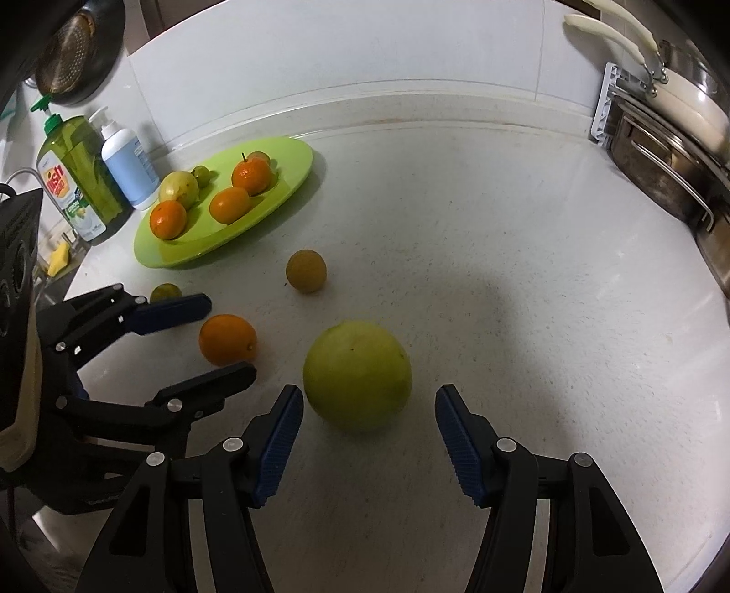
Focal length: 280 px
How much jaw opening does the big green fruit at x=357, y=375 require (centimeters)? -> Around 4.6 centimeters across.
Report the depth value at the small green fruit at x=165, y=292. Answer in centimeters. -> About 16.9 centimeters.
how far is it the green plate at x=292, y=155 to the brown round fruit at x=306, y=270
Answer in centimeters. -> 18.0 centimeters
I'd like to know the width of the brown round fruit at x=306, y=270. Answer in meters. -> Looks like 0.026 meters.
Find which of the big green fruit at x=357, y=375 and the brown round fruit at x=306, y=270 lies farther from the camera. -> I'd go with the brown round fruit.
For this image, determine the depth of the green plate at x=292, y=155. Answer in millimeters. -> 261 millimeters.
